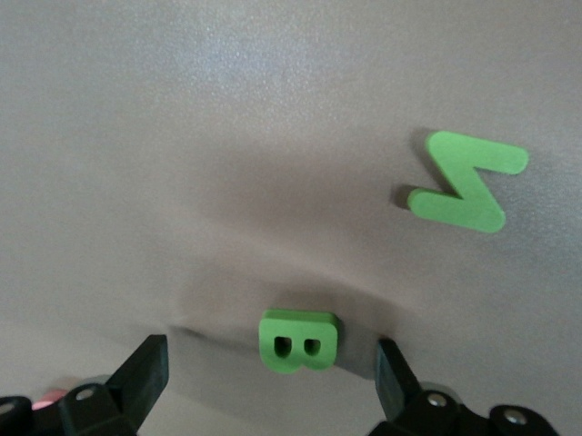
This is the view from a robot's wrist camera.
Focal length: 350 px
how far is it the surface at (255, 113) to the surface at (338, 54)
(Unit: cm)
3.5 centimeters
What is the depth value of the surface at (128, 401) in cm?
11.7 centimeters
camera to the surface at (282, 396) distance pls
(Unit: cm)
15.6 centimeters
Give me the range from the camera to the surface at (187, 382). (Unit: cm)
16.0 centimeters
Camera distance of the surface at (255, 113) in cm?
12.6 centimeters
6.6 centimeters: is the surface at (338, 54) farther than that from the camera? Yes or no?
yes
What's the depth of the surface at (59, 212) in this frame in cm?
14.6 centimeters
